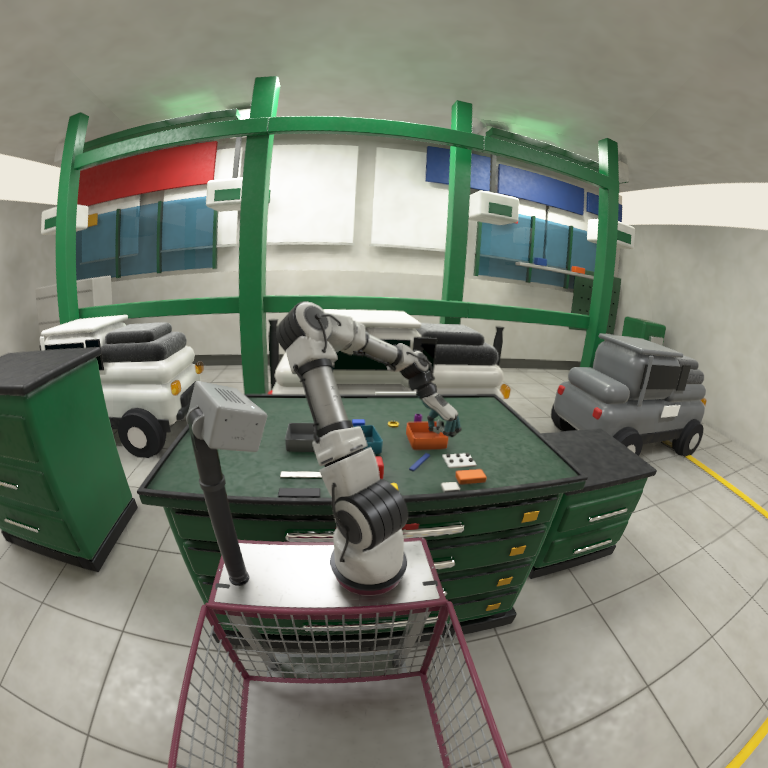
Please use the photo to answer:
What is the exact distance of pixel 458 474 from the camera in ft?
3.357

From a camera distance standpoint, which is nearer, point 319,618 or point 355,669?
point 319,618

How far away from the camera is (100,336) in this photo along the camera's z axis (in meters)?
2.312

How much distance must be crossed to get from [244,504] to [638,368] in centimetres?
314.7

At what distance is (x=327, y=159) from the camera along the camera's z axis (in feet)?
13.594

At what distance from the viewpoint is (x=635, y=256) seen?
494.3 cm

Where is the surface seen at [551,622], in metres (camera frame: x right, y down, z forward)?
(0.839, 1.194, 1.298)

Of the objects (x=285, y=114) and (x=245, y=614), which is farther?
(x=285, y=114)

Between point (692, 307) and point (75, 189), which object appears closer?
point (75, 189)

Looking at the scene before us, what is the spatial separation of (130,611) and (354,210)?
4.978m

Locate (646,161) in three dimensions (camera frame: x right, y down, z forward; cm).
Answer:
(365.0, -309.4, 309.8)

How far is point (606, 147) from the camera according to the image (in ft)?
8.970

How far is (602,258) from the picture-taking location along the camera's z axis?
3.211 meters

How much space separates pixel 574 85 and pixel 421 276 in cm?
332.1

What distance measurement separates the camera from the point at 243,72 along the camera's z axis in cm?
221.1

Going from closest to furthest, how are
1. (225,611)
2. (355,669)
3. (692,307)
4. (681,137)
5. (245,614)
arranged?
(225,611)
(245,614)
(355,669)
(681,137)
(692,307)

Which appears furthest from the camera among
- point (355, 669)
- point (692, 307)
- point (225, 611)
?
point (692, 307)

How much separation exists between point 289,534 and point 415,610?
42.7 centimetres

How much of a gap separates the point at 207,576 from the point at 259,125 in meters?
3.289

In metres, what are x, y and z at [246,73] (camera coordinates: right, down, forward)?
(-1.362, -3.076, 2.241)

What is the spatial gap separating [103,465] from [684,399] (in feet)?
16.361

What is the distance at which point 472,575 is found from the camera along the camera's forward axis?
1083 mm

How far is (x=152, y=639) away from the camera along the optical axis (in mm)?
1028
